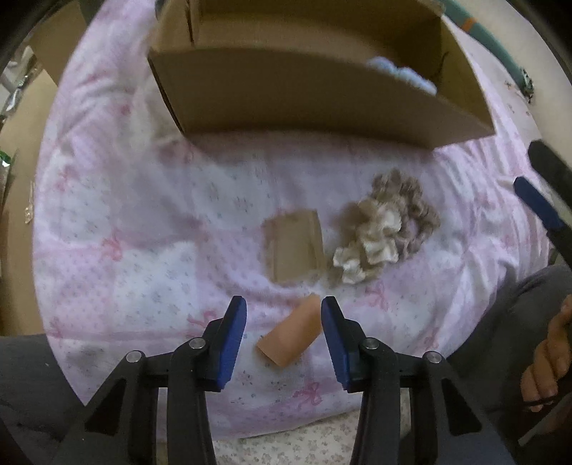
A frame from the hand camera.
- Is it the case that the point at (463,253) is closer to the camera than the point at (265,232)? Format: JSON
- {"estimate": false}
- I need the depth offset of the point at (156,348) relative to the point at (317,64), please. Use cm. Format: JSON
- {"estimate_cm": 3.7}
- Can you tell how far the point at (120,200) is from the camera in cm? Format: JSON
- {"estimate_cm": 12.3}
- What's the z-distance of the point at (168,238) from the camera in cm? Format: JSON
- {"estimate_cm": 13.0}
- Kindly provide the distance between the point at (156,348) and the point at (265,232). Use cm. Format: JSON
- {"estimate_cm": 10.7}
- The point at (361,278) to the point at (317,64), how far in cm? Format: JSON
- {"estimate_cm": 12.9}
